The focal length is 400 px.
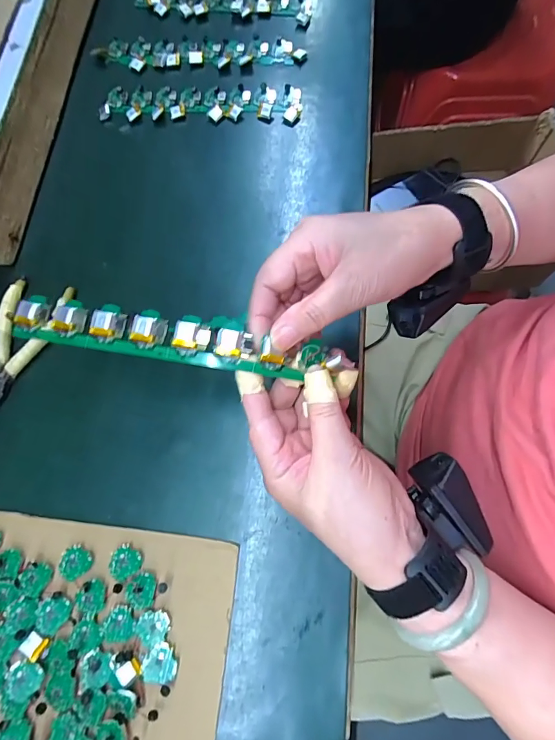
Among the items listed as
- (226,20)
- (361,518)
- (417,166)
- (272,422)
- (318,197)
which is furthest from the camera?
(417,166)

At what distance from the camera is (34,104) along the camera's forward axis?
1.354ft

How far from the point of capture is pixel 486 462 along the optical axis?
324 mm

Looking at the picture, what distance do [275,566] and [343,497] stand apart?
12.9 centimetres

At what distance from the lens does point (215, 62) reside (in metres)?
0.466

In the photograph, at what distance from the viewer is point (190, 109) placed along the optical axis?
1.468 feet

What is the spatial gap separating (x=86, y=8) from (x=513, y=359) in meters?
0.613

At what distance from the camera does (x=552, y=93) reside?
0.792 metres

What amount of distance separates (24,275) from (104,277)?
8.1cm

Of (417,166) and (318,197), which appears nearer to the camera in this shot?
(318,197)

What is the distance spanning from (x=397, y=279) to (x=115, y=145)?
1.241ft

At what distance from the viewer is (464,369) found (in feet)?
1.241

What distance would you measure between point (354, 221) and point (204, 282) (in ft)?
0.615

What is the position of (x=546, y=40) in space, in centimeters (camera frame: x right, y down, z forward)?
(54.6, -66.7, 78.8)

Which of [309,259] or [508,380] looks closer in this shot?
[309,259]

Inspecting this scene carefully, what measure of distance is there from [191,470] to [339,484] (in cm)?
15.9

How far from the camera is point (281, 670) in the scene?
1.007ft

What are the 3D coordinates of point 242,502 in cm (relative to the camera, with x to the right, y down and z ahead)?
(-2.9, 10.9, 33.7)

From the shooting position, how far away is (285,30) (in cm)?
46.3

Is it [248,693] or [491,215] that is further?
[248,693]

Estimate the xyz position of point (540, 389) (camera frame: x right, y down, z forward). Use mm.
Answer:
(190, 13, 289)

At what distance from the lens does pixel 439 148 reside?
618mm

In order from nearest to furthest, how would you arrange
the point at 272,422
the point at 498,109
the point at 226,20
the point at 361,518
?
the point at 361,518 < the point at 272,422 < the point at 226,20 < the point at 498,109
